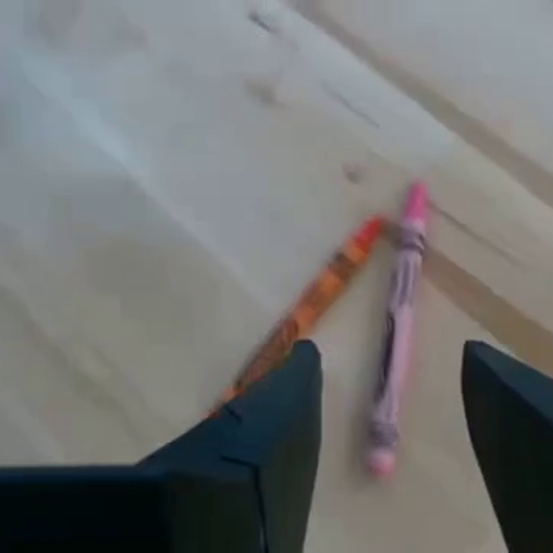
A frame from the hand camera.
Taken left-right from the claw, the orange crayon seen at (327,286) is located 1.9 centimeters left.
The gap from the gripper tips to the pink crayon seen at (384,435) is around 5.6 centimeters.
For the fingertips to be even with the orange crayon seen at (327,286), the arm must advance 5.7 centimeters.
